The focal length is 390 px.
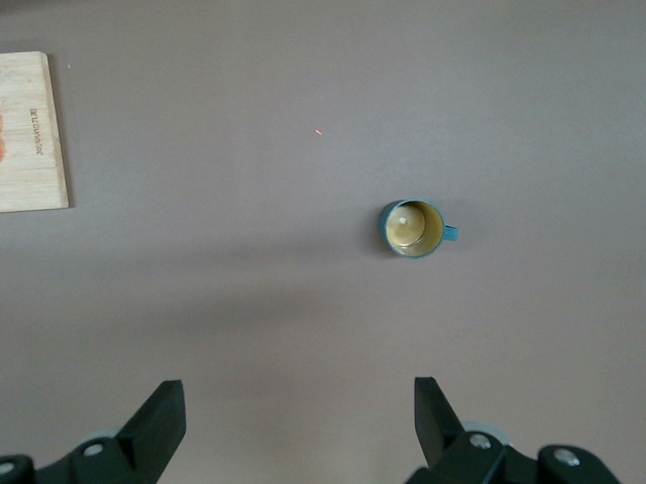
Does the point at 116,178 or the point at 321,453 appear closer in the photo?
the point at 116,178

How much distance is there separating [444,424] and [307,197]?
52.9 cm

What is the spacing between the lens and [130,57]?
60.3 cm

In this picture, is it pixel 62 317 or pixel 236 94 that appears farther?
pixel 62 317

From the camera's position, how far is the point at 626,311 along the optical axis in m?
0.632

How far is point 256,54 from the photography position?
1.958 ft

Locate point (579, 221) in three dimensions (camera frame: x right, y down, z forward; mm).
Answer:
(404, -35, 615)

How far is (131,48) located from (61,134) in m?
0.179

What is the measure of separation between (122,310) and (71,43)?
431mm

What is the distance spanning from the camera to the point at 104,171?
0.628 m

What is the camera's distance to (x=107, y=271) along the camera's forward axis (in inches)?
25.59

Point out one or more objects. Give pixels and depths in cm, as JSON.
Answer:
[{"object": "cup", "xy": [414, 228], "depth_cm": 62.2}]

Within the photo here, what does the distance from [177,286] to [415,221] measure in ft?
1.331

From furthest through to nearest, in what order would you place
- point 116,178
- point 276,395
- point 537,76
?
point 276,395, point 116,178, point 537,76

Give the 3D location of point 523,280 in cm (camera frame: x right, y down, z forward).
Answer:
(32.1, 6.1, 63.1)

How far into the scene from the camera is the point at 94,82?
2.000 ft

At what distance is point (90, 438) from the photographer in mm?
692

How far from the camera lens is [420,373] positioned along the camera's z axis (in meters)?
0.657
